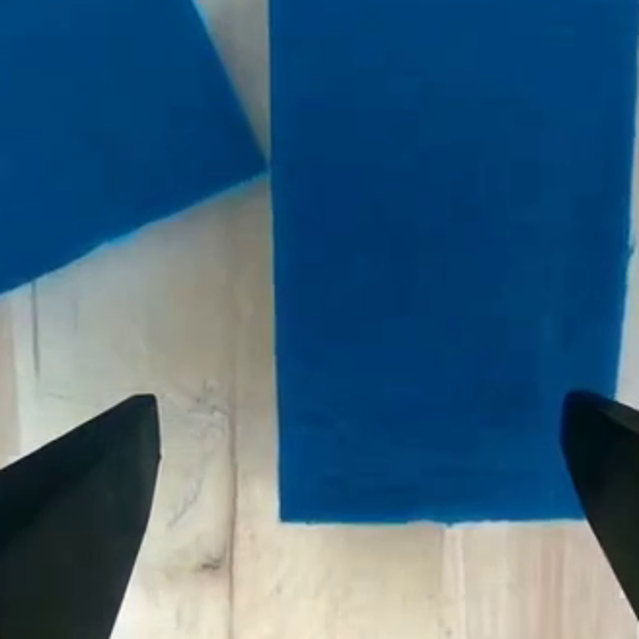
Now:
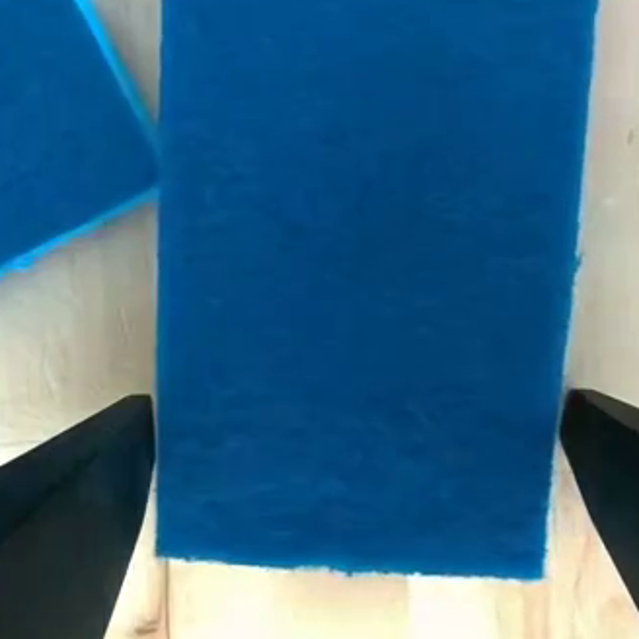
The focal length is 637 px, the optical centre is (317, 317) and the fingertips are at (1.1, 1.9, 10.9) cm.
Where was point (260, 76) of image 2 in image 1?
[360, 96]
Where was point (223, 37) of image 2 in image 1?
[330, 62]
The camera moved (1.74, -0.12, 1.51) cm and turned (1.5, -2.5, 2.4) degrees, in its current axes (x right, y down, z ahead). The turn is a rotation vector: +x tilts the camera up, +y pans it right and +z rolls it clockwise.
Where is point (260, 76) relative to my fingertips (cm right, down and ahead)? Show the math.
In image 1: (360, 96)
Lens distortion: small
Without the rotation = (360, 96) rotated by (-1.5, 2.5, -2.4) degrees = (379, 112)
Shift in x = 379 - 260 = 119 px
Pixels from centre = 379 - 317 = 62 px
Depth = (focal length × move right - pixels from centre × move ahead) / shift = (637 × 1.74 - 62 × 1.51) / 119 = (1108.38 - 93.62) / 119 = 1014.76 / 119 = 8.5 cm
Right of the camera = (x - centre x) × depth / focal length = (260 - 317) × 8.5 / 637 = -0.8 cm
Down from the camera = (y - centre y) × depth / focal length = (76 - 317) × 8.5 / 637 = -3.2 cm
Offset = (right, down, depth) - fingertips = (-0.8, -3.2, 8.5) - (1.1, 1.9, 10.9) = (-1.9, -5.1, -2.4) cm
Is that point where the fingertips would close? no
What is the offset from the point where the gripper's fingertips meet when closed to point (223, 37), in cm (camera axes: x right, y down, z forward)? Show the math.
In image 1: (330, 62)
Lens distortion: small
Without the rotation = (330, 62) rotated by (-1.5, 2.5, -2.4) degrees = (347, 80)
Shift in x = 347 - 223 = 124 px
Pixels from centre = 347 - 317 = 30 px
Depth = (focal length × move right - pixels from centre × move ahead) / shift = (637 × 1.74 - 30 × 1.51) / 124 = (1108.38 - 45.3) / 124 = 1063.08 / 124 = 8.6 cm
Right of the camera = (x - centre x) × depth / focal length = (223 - 317) × 8.6 / 637 = -1.3 cm
Down from the camera = (y - centre y) × depth / focal length = (37 - 317) × 8.6 / 637 = -3.8 cm
Offset = (right, down, depth) - fingertips = (-1.3, -3.8, 8.6) - (1.1, 1.9, 10.9) = (-2.4, -5.7, -2.3) cm
Is that point where the fingertips would close? no
